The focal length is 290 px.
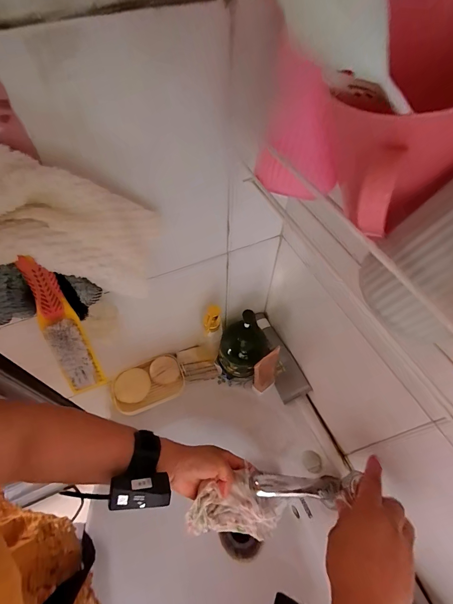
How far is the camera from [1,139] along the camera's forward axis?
0.661 feet

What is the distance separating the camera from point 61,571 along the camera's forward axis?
32.7 centimetres

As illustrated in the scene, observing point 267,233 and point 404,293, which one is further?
point 267,233

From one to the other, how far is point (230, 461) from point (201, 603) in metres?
0.192

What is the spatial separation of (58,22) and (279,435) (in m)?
0.562

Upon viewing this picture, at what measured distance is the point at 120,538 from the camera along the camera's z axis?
1.437ft

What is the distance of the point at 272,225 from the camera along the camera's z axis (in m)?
0.407

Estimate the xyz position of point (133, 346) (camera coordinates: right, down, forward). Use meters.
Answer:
(-0.166, 0.079, 0.503)

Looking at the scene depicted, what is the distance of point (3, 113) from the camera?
0.194 metres

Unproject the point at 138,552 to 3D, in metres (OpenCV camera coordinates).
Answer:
(-0.134, 0.381, 0.433)

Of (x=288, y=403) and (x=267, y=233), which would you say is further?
(x=288, y=403)

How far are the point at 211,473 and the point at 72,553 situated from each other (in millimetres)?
196

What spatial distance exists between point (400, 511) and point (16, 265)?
458mm

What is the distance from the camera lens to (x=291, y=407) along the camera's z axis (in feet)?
1.743

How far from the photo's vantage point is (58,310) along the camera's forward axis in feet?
0.819

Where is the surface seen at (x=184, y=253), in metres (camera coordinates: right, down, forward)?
(-0.057, -0.065, 0.383)

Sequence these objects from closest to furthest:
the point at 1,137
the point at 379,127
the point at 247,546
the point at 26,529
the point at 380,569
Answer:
the point at 379,127
the point at 1,137
the point at 380,569
the point at 26,529
the point at 247,546

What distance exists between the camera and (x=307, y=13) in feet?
0.274

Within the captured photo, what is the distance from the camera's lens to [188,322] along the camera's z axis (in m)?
0.505

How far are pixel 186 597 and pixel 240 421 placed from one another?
0.249m

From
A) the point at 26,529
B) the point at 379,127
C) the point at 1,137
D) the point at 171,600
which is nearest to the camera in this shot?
the point at 379,127

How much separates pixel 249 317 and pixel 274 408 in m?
0.193

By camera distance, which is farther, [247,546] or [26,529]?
[247,546]
